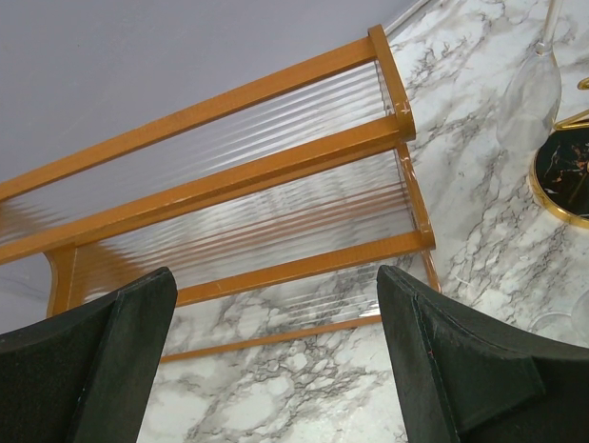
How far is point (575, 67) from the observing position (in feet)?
1.80

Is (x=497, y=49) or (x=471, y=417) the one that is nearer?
(x=471, y=417)

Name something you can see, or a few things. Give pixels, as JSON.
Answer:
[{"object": "wooden shelf", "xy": [271, 185]}]

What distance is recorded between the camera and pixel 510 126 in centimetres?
41.7

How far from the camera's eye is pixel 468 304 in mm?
473

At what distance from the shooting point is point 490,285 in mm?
472

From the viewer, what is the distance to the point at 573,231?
1.520ft

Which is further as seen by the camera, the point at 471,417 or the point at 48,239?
the point at 48,239

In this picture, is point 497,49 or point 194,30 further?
point 497,49

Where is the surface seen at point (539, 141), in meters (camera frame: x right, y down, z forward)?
(0.281, -0.091, 0.424)

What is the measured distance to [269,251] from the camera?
1.991 ft

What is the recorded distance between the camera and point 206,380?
21.91 inches

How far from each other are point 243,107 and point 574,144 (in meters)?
0.44

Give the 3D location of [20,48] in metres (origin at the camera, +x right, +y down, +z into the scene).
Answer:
(-0.318, -0.201, 0.432)

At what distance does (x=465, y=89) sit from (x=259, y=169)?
1.444ft

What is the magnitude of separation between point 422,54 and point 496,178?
0.897 ft

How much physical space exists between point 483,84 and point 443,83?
6.0 cm

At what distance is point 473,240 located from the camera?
0.50 meters
